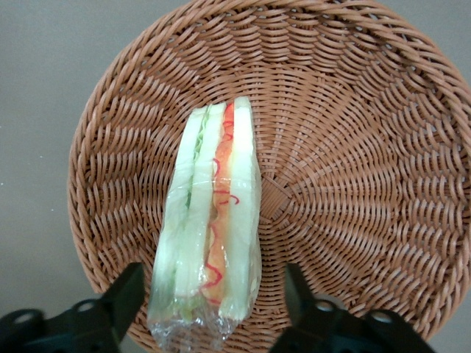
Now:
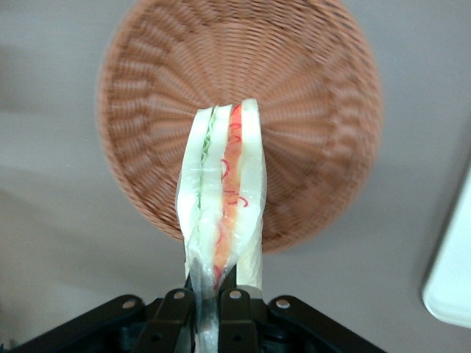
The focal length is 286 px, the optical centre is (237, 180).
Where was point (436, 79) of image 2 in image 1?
out of view
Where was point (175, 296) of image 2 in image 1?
on the gripper
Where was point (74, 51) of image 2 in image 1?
[65, 35]
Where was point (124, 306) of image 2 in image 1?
on the gripper
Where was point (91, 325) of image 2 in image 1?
on the gripper
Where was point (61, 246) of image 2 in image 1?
out of view
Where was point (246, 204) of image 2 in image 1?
moved
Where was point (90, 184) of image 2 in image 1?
[26, 219]
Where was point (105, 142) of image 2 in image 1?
[74, 180]
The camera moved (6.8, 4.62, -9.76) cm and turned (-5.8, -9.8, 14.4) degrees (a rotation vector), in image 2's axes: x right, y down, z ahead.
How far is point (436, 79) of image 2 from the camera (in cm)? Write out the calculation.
Same point in image 1: out of view, so can't triangulate
Depth by eye ≈ 29.3 cm
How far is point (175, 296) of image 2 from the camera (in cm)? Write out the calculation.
Same point in image 1: it moves with the camera, so can't triangulate
Depth by eye ≈ 11.5 cm
